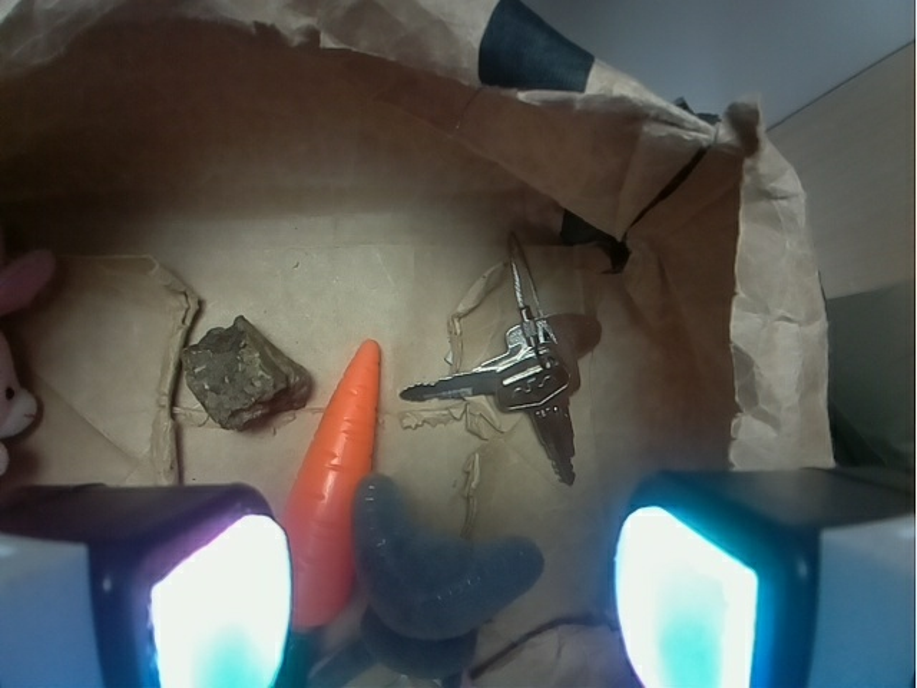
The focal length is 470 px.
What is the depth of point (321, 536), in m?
0.148
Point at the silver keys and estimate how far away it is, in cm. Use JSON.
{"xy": [519, 376], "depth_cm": 18.6}
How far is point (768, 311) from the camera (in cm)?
8.4
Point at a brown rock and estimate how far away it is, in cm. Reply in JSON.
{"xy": [241, 373], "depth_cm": 14.6}
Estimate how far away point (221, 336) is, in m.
0.154
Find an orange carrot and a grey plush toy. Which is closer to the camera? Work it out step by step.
Orange carrot: pixel (338, 472), depth ≈ 15.5 cm
Grey plush toy: pixel (443, 565), depth ≈ 13.5 cm
Depths: 13.5 < 15.5
Closer to the camera: grey plush toy
